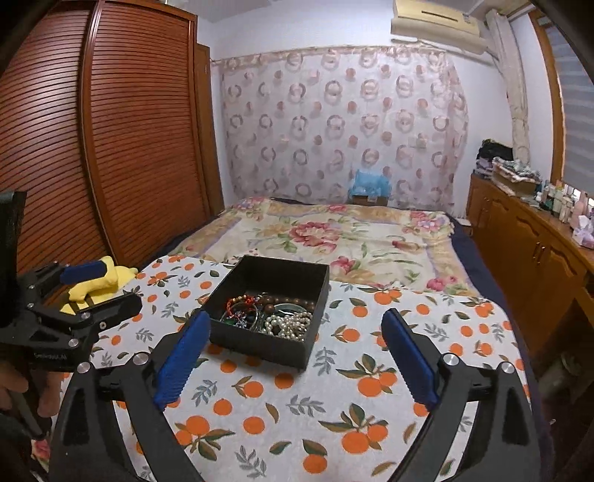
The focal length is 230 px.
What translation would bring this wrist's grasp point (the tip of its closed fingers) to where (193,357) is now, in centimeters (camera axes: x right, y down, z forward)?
(-4.6, 1.1, -4.3)

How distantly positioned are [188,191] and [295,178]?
1172 millimetres

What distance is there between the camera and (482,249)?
4.622ft

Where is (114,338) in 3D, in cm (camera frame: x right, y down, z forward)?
(-28.4, 13.9, 25.5)

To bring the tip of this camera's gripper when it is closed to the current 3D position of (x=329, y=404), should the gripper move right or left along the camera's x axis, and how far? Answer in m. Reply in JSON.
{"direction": "right", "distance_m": 0.033}

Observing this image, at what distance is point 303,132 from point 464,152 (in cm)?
150.5

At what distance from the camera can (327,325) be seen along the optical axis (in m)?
0.283

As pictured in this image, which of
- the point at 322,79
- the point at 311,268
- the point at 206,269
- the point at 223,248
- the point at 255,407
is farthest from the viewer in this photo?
the point at 322,79

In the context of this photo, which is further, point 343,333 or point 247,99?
point 247,99

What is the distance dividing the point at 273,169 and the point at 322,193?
1.714 feet

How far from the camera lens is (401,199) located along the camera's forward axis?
1.888 metres

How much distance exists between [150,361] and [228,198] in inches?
97.38

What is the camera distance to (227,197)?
92.84 inches

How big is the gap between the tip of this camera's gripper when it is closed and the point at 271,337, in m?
0.095

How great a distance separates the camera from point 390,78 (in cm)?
140.8

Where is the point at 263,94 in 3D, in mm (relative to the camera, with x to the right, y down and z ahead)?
(-308, -1458, 1764)

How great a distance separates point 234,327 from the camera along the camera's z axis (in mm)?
219

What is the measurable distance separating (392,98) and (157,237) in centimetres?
200.6

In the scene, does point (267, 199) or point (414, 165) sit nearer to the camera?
point (267, 199)

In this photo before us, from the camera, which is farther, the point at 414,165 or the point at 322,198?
the point at 322,198

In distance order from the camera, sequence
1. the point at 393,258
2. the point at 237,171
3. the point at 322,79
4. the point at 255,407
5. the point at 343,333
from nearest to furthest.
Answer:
the point at 255,407
the point at 343,333
the point at 393,258
the point at 322,79
the point at 237,171

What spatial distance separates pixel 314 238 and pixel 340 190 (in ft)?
3.733

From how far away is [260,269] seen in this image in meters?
0.330

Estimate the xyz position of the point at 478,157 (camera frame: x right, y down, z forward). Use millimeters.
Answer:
(1649, -840, 1447)

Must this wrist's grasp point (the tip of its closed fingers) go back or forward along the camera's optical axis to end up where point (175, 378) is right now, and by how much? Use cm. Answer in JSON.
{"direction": "back", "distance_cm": 6.2}

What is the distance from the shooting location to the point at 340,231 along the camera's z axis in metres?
1.148

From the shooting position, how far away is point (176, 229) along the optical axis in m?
1.122
